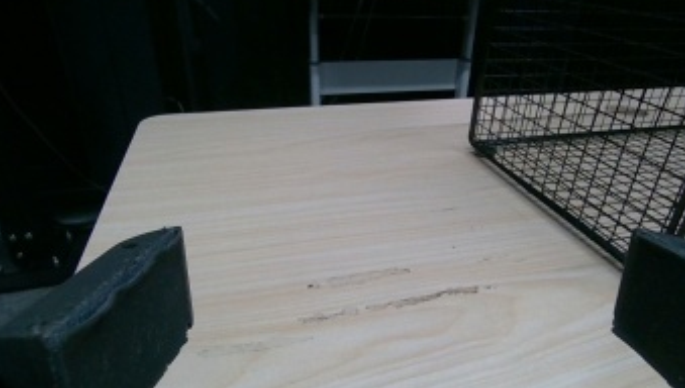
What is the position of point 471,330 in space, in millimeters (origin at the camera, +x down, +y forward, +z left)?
(66, 208, -63)

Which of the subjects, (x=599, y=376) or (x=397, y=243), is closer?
(x=599, y=376)

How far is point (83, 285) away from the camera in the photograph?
64 mm

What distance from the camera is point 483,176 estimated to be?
14.24 inches

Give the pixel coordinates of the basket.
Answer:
(621,152)

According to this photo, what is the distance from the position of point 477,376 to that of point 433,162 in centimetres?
23.2

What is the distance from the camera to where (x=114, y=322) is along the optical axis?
6.3 cm

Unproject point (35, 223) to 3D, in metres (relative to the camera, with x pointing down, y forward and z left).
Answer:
(0.084, 1.276, 0.868)

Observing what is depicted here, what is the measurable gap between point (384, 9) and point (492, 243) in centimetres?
202.5

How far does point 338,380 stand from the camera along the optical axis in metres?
0.184

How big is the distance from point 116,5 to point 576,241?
4.497 feet

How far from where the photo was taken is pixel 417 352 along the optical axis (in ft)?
0.643

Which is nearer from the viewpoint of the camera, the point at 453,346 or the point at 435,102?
the point at 453,346

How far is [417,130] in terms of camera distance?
0.462 meters

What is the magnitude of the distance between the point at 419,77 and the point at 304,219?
6.041 feet

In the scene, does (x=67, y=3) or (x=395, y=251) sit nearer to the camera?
(x=395, y=251)

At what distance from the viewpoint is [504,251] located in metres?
0.266

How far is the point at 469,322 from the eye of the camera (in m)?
0.213
